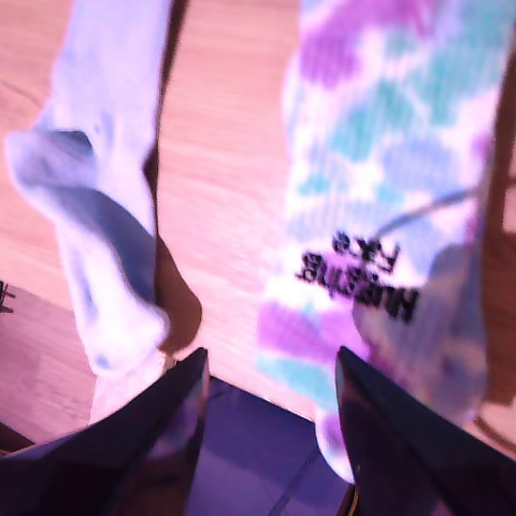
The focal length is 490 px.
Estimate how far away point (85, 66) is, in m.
0.26
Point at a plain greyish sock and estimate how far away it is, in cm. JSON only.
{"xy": [76, 163], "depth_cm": 25.7}
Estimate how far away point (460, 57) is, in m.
0.17
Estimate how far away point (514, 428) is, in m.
0.19
